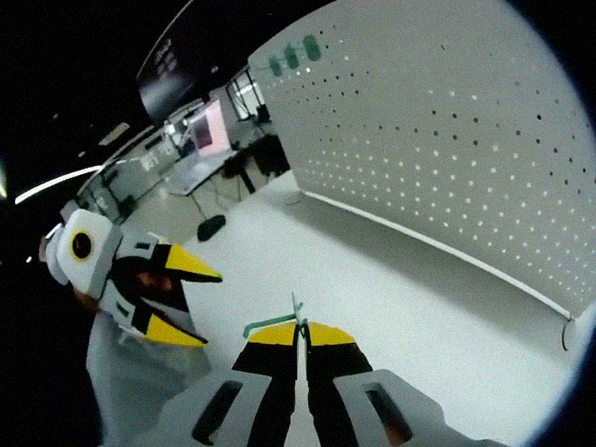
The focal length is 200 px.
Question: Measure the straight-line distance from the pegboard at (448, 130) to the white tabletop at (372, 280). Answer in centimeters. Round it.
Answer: approx. 22 cm

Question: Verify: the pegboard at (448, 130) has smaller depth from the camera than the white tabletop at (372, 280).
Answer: yes

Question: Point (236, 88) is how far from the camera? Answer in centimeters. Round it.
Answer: approx. 402 cm

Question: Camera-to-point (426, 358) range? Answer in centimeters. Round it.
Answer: approx. 16 cm

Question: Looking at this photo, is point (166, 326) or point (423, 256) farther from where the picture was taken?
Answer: point (423, 256)

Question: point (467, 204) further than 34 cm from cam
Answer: no

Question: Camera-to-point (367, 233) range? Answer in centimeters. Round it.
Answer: approx. 34 cm

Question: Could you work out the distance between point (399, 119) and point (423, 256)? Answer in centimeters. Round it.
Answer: approx. 20 cm

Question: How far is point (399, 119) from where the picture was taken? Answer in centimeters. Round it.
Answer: approx. 19 cm

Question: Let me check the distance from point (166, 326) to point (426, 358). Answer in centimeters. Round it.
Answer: approx. 26 cm

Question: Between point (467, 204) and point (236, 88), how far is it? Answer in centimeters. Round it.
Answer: approx. 567 cm

